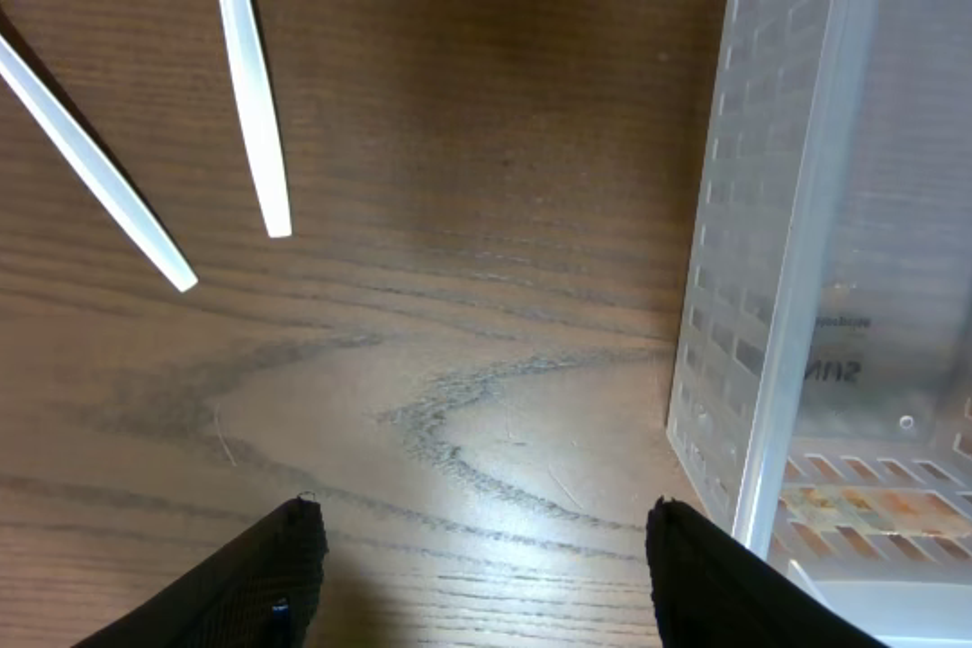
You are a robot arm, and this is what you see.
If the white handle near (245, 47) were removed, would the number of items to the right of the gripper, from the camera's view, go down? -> no
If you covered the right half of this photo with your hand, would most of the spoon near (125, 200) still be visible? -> yes
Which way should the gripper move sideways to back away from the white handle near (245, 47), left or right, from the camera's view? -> right
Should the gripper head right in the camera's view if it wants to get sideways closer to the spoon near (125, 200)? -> no
